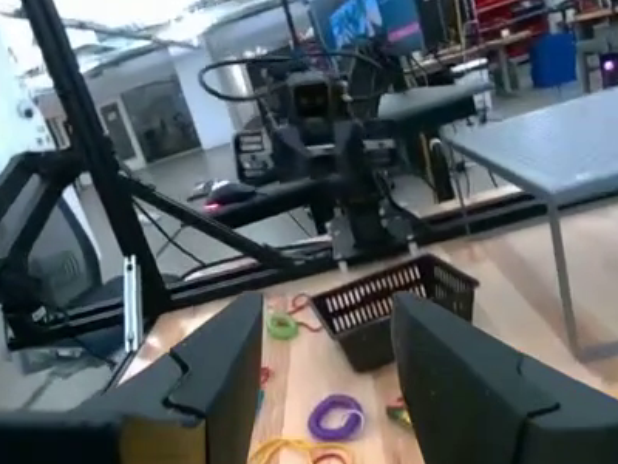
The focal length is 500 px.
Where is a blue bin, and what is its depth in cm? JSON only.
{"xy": [552, 51], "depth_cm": 377.1}
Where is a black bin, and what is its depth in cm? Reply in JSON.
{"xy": [353, 308], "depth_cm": 58.1}
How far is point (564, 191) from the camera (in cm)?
37.9
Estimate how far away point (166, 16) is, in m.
4.14
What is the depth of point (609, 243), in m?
0.59
